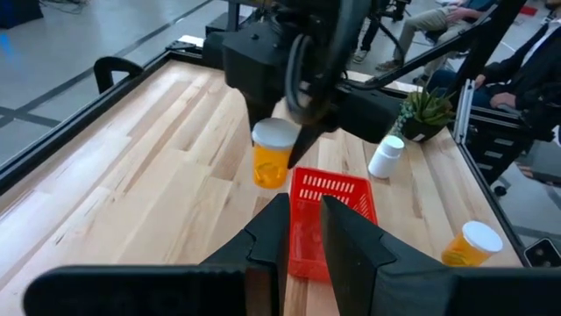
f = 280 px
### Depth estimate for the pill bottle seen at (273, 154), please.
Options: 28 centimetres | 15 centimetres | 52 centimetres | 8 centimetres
28 centimetres

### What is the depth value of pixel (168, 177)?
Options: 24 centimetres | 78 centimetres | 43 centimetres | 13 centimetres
43 centimetres

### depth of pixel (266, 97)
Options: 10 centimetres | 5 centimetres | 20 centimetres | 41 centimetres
20 centimetres

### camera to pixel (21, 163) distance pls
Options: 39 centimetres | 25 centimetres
39 centimetres

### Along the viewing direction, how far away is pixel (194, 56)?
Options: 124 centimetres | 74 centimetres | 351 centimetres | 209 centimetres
74 centimetres

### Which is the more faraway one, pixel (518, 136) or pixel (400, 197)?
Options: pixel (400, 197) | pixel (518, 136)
pixel (518, 136)

